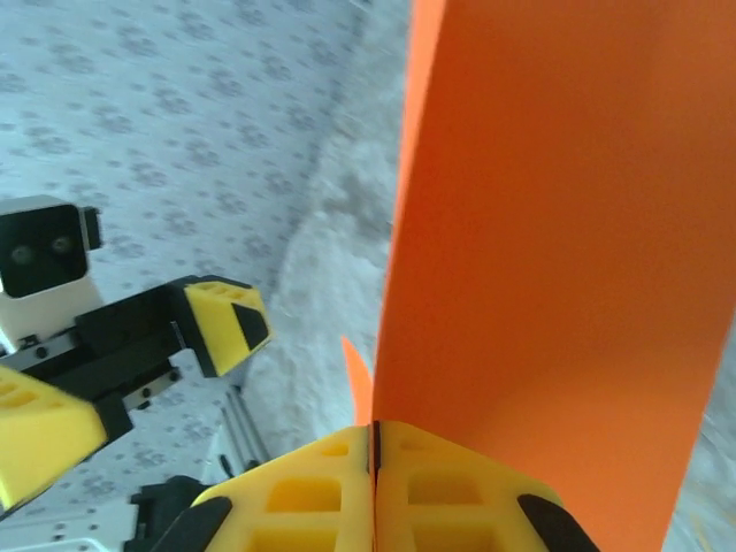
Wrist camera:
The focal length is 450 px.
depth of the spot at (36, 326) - 23 cm
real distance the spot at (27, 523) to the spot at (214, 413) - 39 cm
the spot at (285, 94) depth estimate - 74 cm
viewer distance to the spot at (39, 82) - 59 cm
